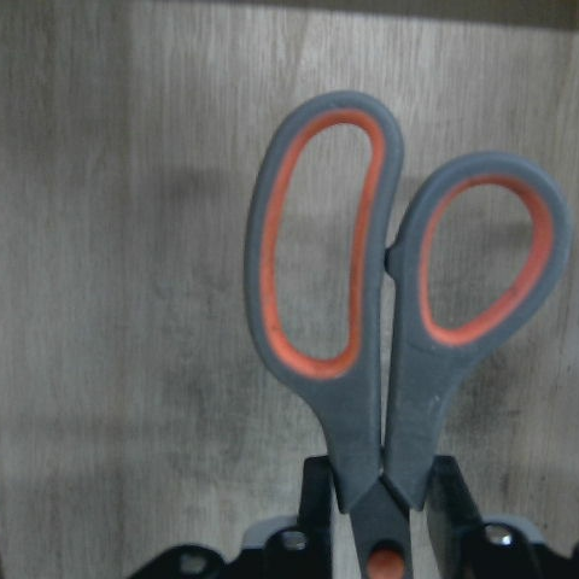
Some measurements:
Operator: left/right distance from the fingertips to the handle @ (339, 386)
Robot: 0.011 meters to the left.
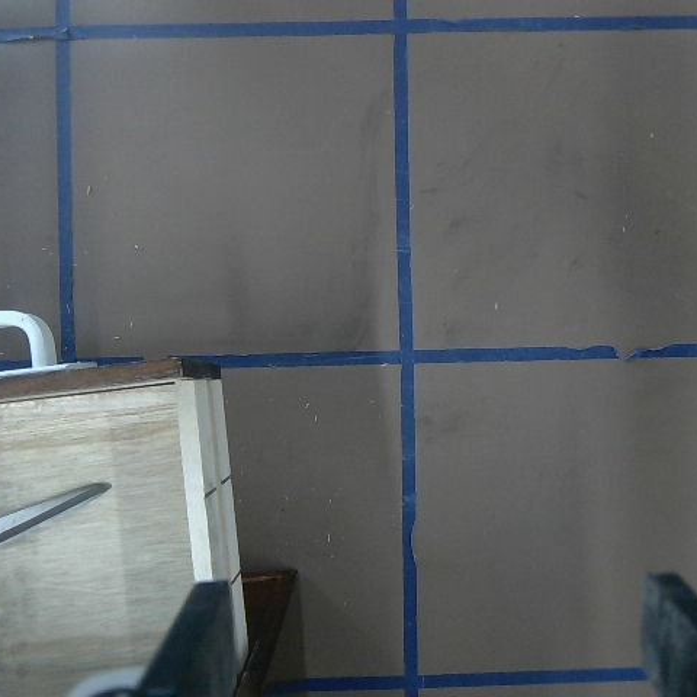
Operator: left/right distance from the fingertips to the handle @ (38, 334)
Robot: 0.241 meters to the left.
